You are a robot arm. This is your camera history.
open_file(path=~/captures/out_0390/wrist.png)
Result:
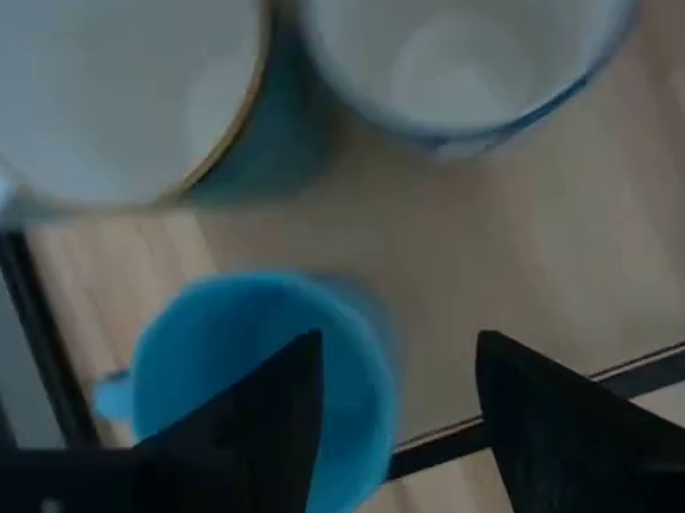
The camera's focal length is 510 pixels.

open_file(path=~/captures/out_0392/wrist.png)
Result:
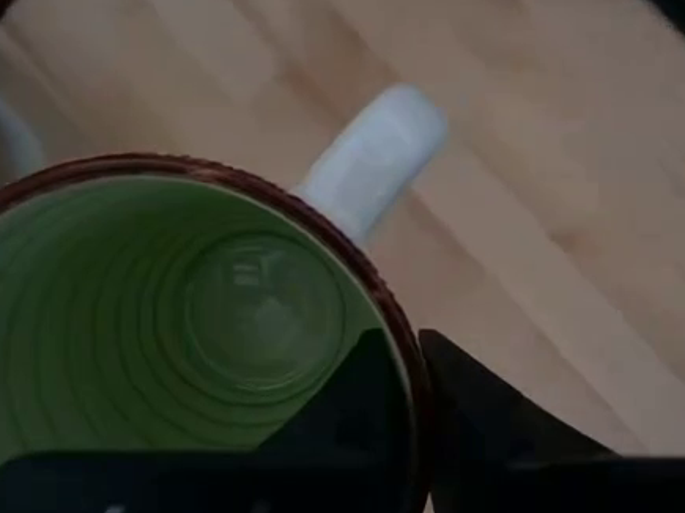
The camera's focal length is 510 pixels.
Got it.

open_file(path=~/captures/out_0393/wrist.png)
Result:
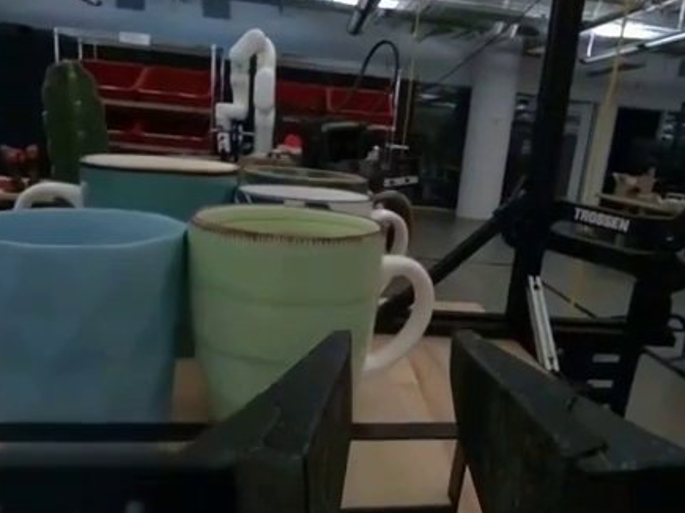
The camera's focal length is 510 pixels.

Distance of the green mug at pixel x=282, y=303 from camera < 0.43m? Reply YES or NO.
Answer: YES
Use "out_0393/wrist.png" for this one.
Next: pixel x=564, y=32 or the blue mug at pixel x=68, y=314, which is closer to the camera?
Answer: It looks like the blue mug at pixel x=68, y=314 is nearer.
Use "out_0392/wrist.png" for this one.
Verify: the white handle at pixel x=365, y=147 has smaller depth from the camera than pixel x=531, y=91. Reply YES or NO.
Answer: YES
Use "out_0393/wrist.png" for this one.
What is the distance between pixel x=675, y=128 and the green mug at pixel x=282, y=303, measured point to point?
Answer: I'd say 5.973m.
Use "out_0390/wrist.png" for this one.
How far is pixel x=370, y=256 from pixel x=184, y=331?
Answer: Close to 0.230m.
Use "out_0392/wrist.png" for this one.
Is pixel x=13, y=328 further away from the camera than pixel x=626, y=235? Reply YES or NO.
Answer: NO
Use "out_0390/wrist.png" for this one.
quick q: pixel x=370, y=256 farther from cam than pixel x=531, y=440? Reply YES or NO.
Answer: YES
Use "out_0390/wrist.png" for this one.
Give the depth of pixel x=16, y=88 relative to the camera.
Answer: 0.135m.
